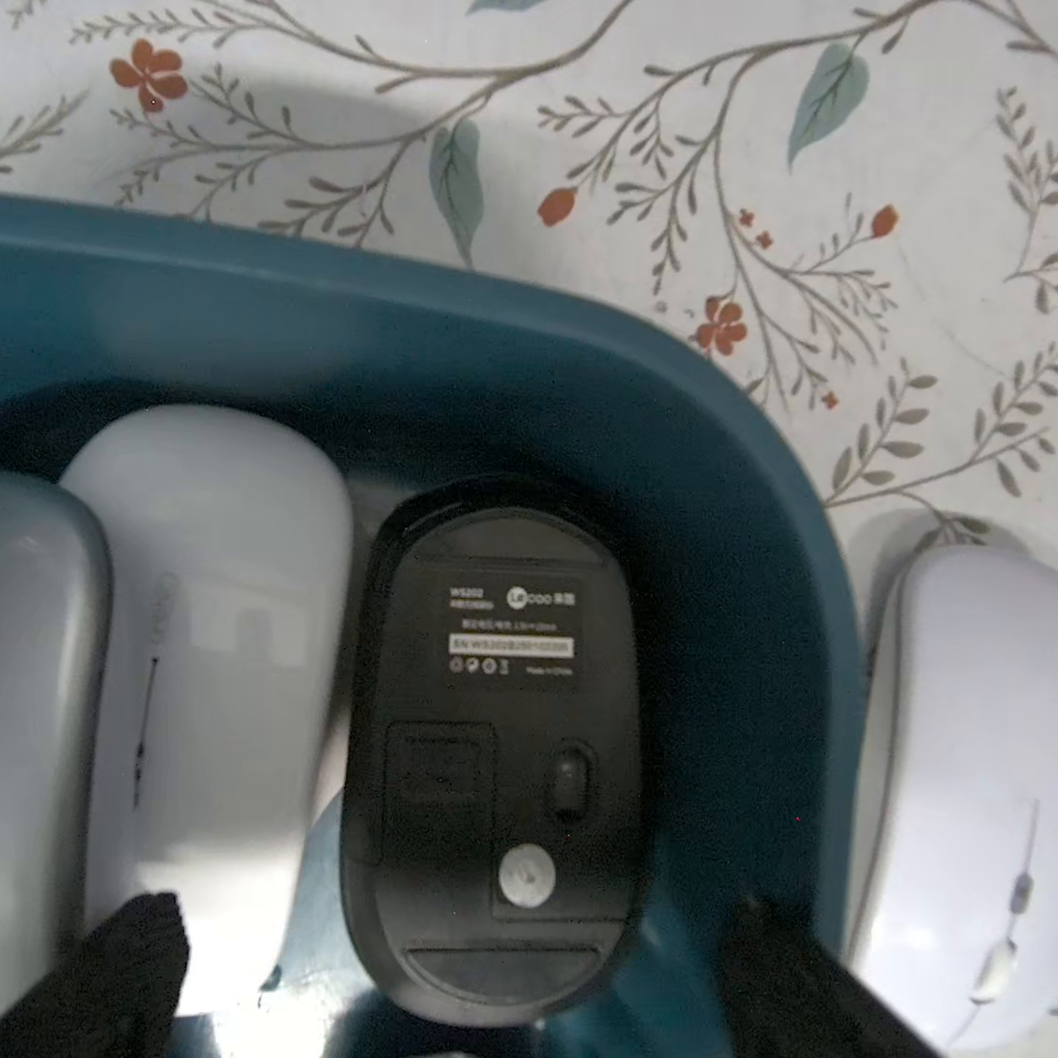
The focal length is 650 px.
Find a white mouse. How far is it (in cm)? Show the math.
Location: (221, 505)
Opposite edges: (98, 715), (329, 702)
Span in the image = √((329 − 98)² + (715 − 702)²) = 231 px
Real span ≈ 3.7 cm
Depth = focal length × real span ÷ span in the image = 650 × 3.7 ÷ 231 = 10.4 cm
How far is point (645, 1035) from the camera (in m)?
0.124
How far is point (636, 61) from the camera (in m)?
0.148
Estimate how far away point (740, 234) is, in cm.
15.3
